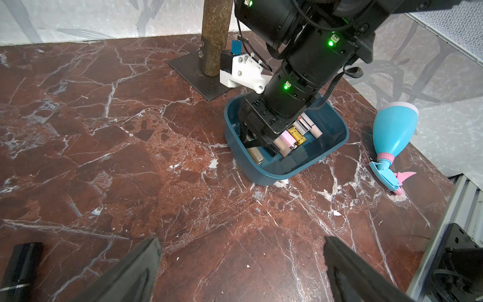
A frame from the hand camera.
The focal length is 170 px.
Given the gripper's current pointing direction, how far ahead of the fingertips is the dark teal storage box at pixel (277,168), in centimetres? Roughly 22.0 cm ahead of the tips.
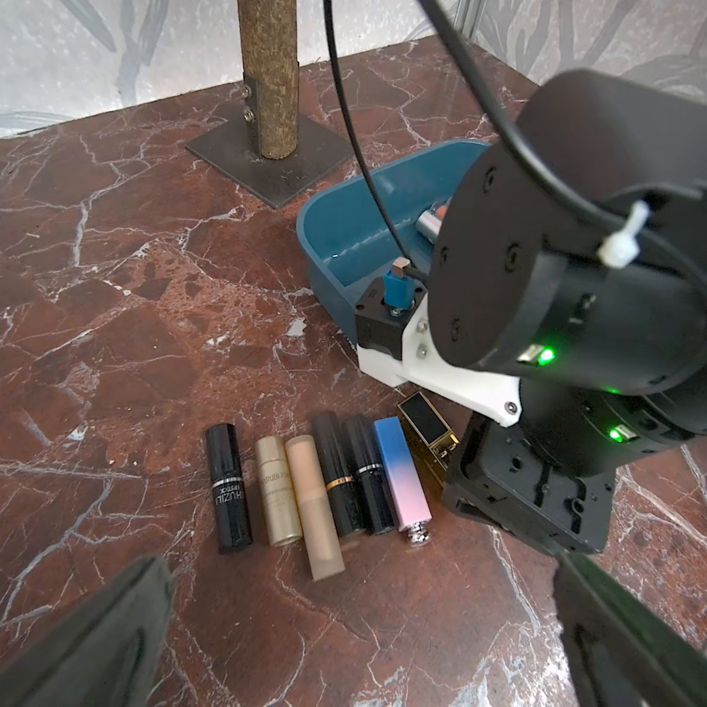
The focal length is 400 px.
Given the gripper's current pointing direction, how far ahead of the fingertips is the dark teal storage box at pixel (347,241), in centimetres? Roughly 33.0 cm ahead of the tips.
